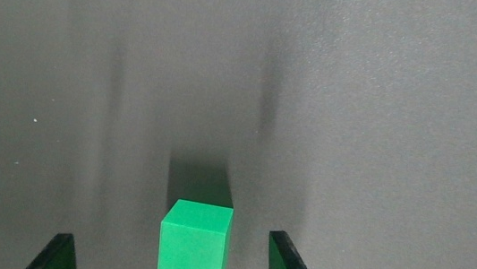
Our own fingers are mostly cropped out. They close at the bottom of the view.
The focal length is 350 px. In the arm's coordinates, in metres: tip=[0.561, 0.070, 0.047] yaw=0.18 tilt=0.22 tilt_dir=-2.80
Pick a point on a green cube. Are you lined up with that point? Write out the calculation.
Green cube: at (194, 247)
Where the gripper would land: (182, 240)
Error right in the image: about 0.007 m
Error up in the image: about -0.003 m
Image right, in the arm's axes = (cos(yaw), sin(yaw)) = (cos(0.18), sin(0.18)) = (0.984, 0.179)
Image up, in the arm's axes = (-sin(yaw), cos(yaw)) = (-0.179, 0.984)
Move = error right * image right + error up * image up = 0.007 * (0.984, 0.179) + (-0.003) * (-0.179, 0.984) = (0.007, -0.002) m
Target = tip + move = (0.561, 0.070) + (0.007, -0.002) = (0.568, 0.068) m
Length of the move = sqrt(0.007^2 + (-0.002)^2) = 0.007 m
Lined up (within 0.02 m)? 0.007 < 0.02, so yes
